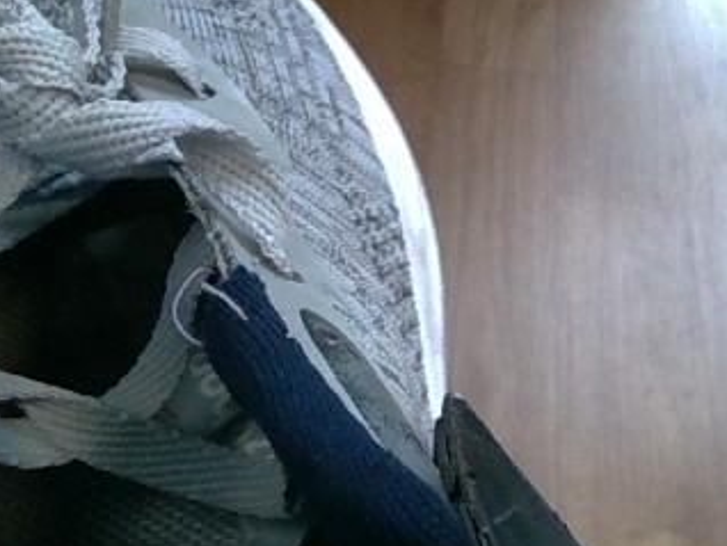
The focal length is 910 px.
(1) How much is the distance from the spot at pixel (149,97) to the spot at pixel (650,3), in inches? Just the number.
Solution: 34
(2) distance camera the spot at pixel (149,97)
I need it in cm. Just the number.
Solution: 11
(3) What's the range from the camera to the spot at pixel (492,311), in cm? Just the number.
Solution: 67
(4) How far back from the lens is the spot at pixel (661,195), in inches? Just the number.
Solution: 29
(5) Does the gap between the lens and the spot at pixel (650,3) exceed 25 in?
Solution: Yes
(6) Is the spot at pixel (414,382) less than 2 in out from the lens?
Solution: No
